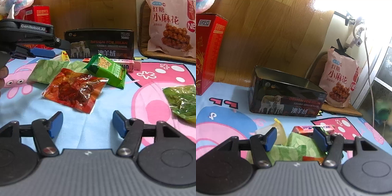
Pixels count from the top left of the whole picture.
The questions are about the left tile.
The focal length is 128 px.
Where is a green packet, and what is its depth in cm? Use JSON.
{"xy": [107, 71], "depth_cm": 21.7}
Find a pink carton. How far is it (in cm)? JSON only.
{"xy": [131, 64], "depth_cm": 26.2}
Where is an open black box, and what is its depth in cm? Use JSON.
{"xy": [99, 44], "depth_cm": 33.9}
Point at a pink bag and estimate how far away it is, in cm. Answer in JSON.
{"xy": [172, 25], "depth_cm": 32.3}
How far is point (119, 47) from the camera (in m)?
0.328
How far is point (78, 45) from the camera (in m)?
0.355
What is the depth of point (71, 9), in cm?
45.6
